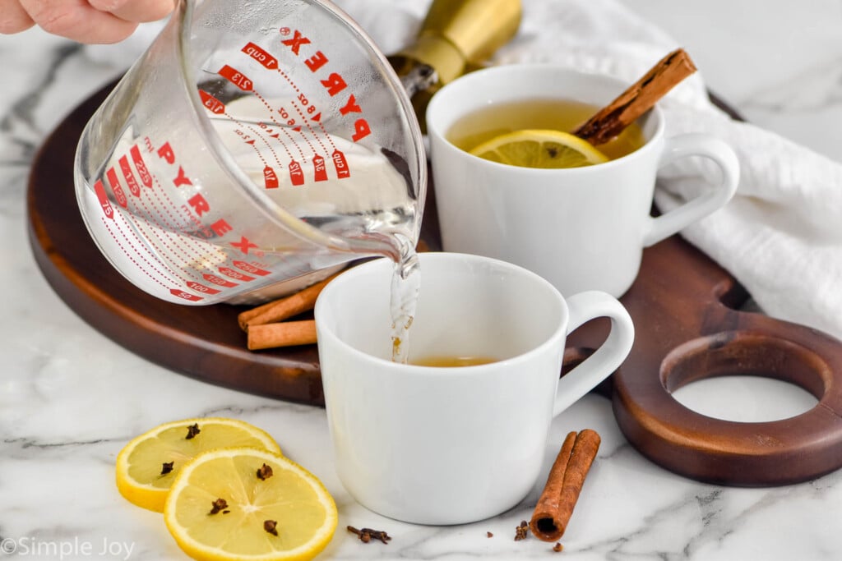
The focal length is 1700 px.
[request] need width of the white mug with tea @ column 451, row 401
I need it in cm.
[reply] 9.3
